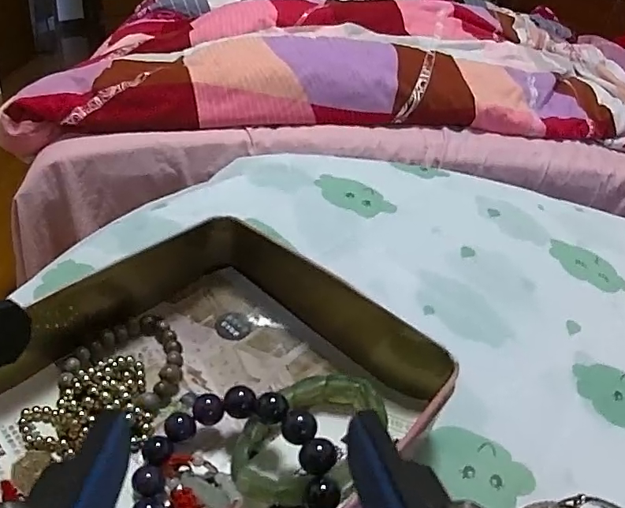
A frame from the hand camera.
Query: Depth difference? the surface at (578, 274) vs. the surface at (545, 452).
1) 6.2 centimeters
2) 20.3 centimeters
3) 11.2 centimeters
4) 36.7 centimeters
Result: 3
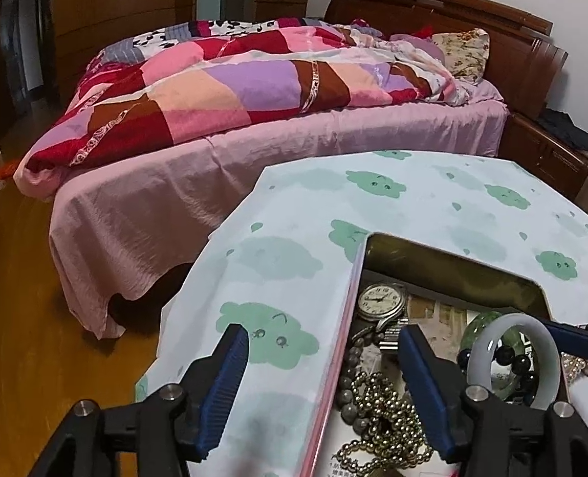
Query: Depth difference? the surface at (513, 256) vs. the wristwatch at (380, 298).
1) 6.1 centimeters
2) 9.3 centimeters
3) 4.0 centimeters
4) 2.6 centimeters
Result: 1
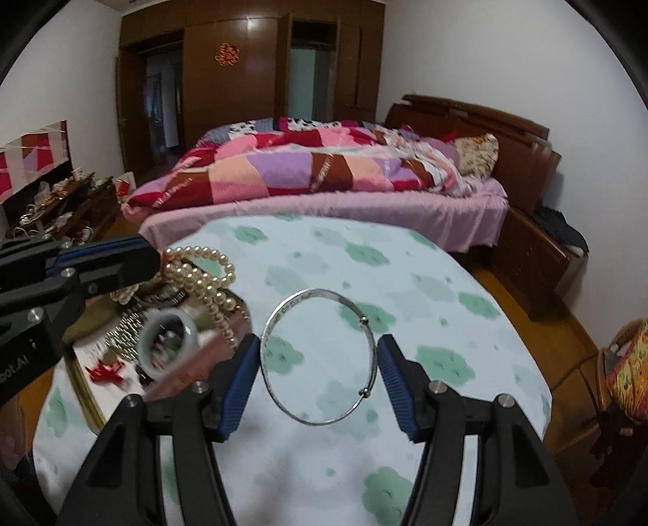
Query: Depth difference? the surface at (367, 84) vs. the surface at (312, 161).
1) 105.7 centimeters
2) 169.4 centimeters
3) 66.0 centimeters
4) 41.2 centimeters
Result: 2
